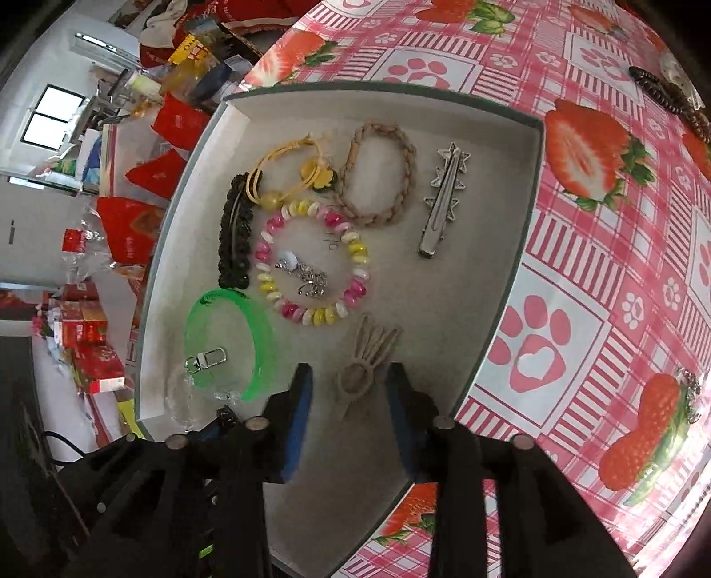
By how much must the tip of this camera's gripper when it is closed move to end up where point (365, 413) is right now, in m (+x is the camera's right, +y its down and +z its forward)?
(0.007, 0.020, 0.004)

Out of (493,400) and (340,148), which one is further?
(340,148)

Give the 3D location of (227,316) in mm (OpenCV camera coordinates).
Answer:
(-81, 9, 170)

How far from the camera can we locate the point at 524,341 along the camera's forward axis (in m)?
0.110

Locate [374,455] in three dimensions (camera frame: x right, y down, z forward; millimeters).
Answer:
(14, 82, 130)

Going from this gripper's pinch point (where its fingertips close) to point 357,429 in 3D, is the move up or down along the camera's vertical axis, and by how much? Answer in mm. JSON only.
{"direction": "down", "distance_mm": 30}

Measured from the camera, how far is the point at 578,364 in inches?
3.80

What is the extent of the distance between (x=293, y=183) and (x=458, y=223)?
0.098m

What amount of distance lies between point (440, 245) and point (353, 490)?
14.3cm

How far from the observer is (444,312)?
121mm

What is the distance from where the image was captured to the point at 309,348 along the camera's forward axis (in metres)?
0.146

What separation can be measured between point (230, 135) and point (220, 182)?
4.0 cm

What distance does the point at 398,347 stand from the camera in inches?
5.06

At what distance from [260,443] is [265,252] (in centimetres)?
11.3

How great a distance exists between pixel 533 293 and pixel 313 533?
0.204 meters

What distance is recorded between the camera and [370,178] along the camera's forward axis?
0.445ft

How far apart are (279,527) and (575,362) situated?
8.77 inches

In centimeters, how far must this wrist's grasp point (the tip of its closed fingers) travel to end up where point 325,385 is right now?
2.0

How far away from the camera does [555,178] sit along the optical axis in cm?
10.3

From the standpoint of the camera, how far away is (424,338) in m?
0.124

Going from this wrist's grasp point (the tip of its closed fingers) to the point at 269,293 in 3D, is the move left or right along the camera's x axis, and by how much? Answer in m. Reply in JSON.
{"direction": "left", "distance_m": 0.047}

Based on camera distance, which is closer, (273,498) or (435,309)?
(435,309)

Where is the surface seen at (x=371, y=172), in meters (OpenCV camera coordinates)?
(0.012, -0.071, 0.135)

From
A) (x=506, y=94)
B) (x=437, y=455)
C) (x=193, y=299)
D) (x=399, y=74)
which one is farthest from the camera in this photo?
(x=193, y=299)

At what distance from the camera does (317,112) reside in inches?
5.64

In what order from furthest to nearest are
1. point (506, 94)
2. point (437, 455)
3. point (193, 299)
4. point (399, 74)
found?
point (193, 299)
point (399, 74)
point (506, 94)
point (437, 455)

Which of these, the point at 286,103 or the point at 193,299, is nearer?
the point at 286,103
